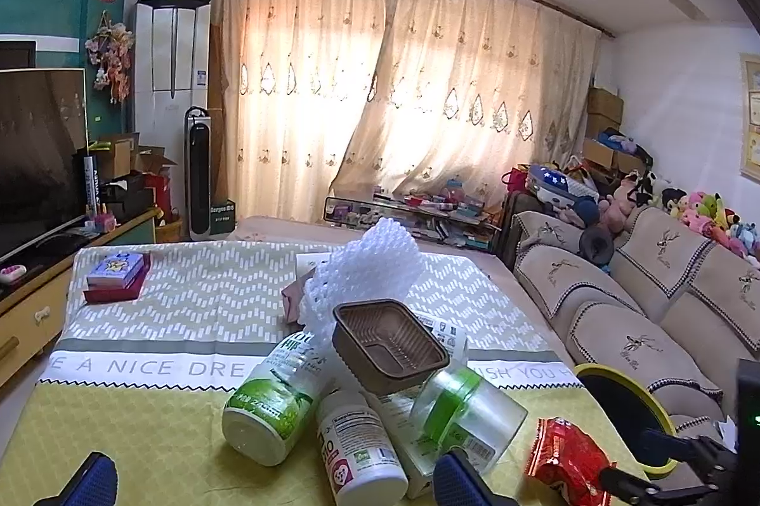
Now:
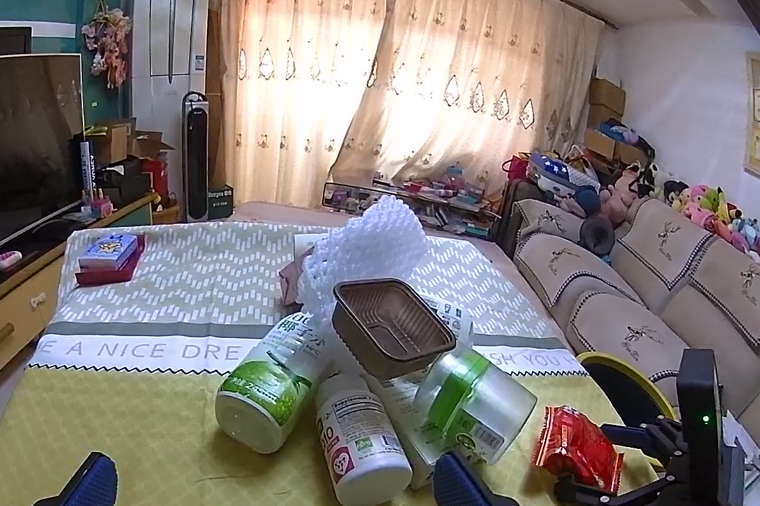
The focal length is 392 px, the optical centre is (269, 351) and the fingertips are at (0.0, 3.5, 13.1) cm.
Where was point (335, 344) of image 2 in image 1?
[335, 362]
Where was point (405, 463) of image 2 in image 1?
[401, 474]
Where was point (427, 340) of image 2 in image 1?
[422, 357]
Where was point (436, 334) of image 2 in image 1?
[431, 352]
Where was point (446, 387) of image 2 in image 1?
[440, 402]
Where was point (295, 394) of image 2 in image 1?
[297, 410]
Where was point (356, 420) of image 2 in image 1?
[354, 433]
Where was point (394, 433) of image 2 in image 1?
[391, 446]
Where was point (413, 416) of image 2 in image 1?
[409, 430]
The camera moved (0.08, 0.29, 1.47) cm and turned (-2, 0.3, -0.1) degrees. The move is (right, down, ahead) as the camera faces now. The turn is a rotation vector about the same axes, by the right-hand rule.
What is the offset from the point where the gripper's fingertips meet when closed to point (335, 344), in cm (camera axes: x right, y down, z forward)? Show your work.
In image 1: (335, 362)
Lens distortion: small
With the camera's turn undone = (335, 362) rotated by (2, -0.3, 0.1) degrees = (333, 348)
Shift in y = 348 − 344 = 4 px, too small to triangulate
Depth by eye ≈ 26.0 cm
Right of the camera = (x − centre x) × depth ÷ focal length = (335 − 269) × 26.0 ÷ 392 = 4.4 cm
Down from the camera = (y − centre y) × depth ÷ focal length = (344 − 351) × 26.0 ÷ 392 = -0.5 cm
Offset = (right, down, depth) − fingertips = (4.4, -0.5, 26.0) − (0.0, 3.5, 13.1) = (4.4, -4.0, 12.9) cm
Would closing now pinch that exact spot? no
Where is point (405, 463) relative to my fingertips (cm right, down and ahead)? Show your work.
In image 1: (401, 474)
Lens distortion: small
With the camera's turn undone = (401, 474) rotated by (2, -0.3, 0.1) degrees = (397, 459)
Shift in x = 397 − 405 = -8 px, too small to triangulate
Depth by eye ≈ 20.6 cm
Right of the camera ≈ 7.7 cm
Down from the camera ≈ 6.3 cm
Offset = (right, down, depth) − fingertips = (7.7, 6.3, 20.6) − (0.0, 3.5, 13.1) = (7.7, 2.8, 7.5) cm
Would closing now pinch that exact spot? no
